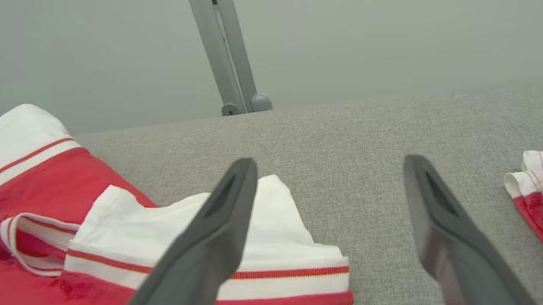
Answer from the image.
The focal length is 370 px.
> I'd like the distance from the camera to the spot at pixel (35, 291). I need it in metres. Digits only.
0.230
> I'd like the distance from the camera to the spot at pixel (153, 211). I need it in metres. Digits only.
0.254
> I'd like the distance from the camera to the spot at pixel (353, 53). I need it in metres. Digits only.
0.689
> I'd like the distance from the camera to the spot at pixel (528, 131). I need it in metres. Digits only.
0.299
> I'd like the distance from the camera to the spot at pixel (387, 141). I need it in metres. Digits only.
0.323
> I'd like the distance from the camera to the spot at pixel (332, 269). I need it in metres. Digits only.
0.195
